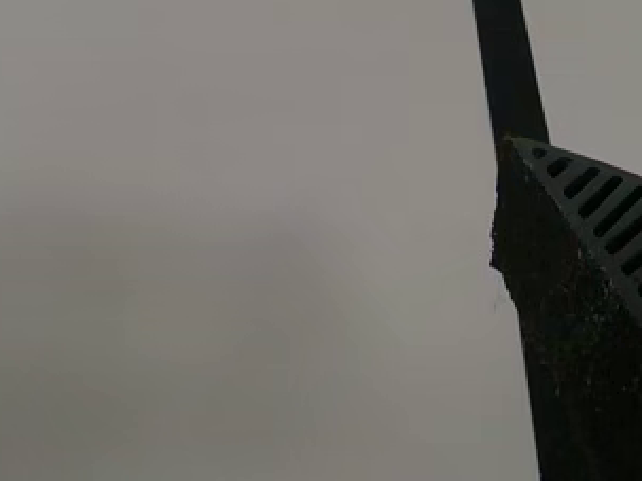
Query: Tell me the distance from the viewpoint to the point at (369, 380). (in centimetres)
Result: 29.9 centimetres
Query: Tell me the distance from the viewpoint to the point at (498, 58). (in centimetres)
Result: 39.3 centimetres
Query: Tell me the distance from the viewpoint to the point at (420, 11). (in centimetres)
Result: 41.1 centimetres
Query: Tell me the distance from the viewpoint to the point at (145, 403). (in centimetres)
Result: 28.9 centimetres
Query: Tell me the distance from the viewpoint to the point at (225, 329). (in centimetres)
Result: 30.7 centimetres
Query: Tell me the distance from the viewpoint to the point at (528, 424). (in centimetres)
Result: 29.2 centimetres
